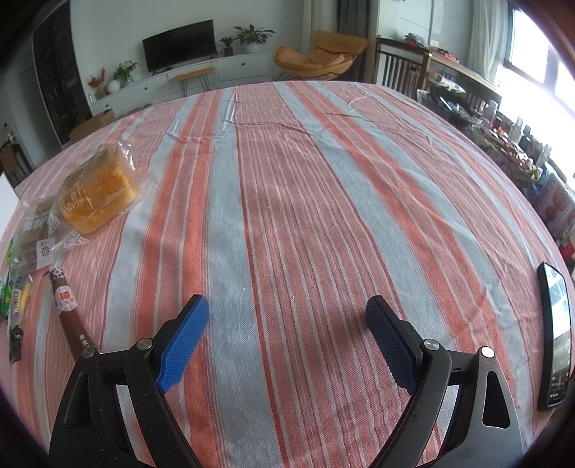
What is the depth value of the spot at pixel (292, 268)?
I'd estimate 139 millimetres.

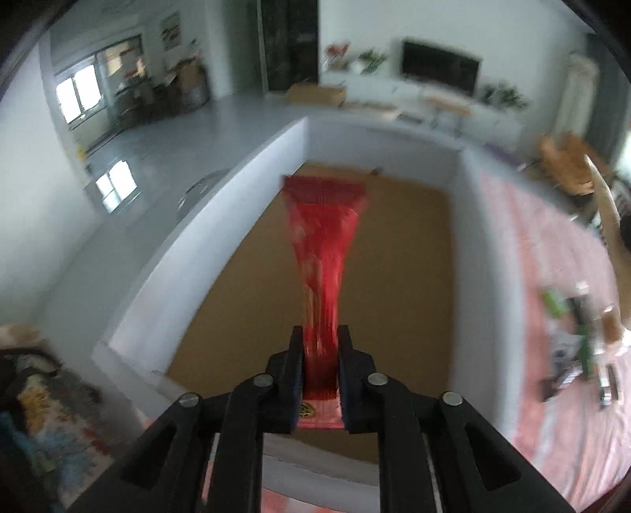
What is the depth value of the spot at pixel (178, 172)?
I'd estimate 1559 millimetres.

